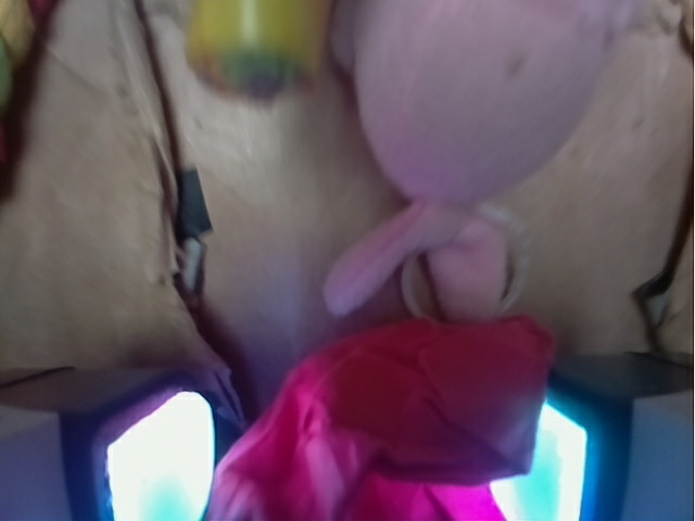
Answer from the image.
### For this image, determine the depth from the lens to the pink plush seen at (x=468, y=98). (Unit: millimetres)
About 38 mm from the camera.

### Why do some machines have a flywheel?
A flywheel stores rotational energy and helps keep the machine's speed steady.

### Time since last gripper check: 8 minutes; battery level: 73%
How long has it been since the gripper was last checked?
8 minutes

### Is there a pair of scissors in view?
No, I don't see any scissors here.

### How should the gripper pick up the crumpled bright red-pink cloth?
Pinch a raised fold gently and lift slowly so the fabric doesn't slip or snag.

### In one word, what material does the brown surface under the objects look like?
Cardboard

